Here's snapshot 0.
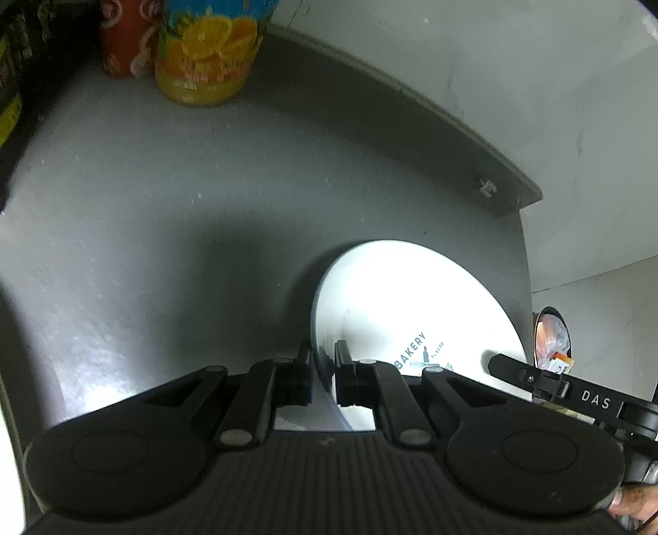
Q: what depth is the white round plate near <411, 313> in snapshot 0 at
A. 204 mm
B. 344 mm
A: A
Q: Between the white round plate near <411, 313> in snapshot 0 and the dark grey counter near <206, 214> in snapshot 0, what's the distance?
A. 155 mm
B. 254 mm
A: A
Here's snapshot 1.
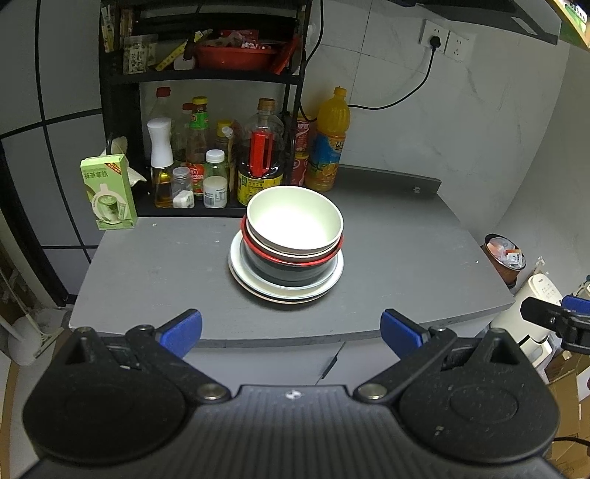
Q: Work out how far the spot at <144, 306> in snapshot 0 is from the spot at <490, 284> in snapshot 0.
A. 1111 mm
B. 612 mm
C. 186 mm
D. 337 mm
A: D
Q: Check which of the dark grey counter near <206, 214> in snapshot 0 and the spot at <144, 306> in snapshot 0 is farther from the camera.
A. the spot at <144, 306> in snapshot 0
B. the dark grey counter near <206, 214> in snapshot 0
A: B
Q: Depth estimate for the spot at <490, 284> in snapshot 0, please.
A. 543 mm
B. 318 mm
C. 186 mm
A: B
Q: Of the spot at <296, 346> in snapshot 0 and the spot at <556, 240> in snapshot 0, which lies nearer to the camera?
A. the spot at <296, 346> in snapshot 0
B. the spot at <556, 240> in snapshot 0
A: A
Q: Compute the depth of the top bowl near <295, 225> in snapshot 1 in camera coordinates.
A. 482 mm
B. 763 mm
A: A
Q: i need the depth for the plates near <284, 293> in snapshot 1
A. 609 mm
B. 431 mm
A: B
